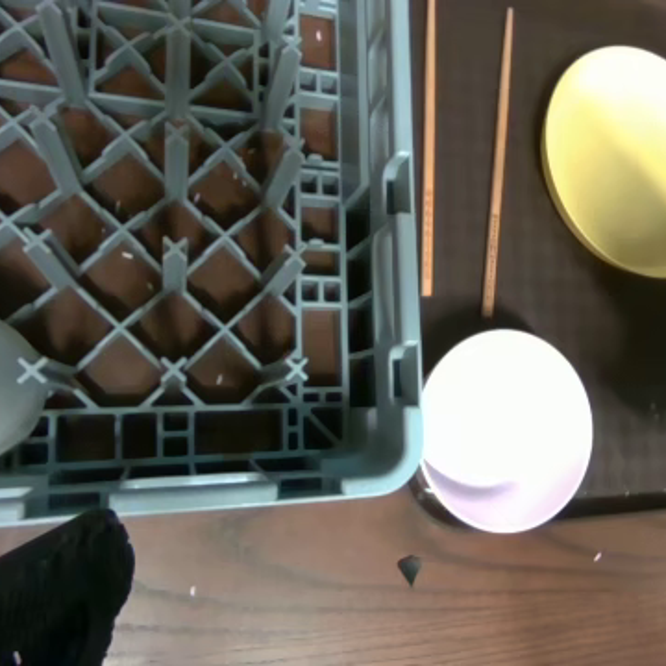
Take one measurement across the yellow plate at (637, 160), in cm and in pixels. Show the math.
True span: about 17.9 cm
Edges: (639, 50), (639, 272)
Span in pixels = 272 - 50 = 222 px
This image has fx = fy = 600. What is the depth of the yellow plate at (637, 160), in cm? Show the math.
Depth = focal length * true span / span in pixels = 600 * 17.9 / 222 = 48.4 cm
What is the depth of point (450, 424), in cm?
39.0
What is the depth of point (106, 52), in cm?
33.9
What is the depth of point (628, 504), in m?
0.438
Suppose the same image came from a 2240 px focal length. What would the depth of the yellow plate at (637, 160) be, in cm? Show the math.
Depth = focal length * true span / span in pixels = 2240 * 17.9 / 222 = 180.6 cm
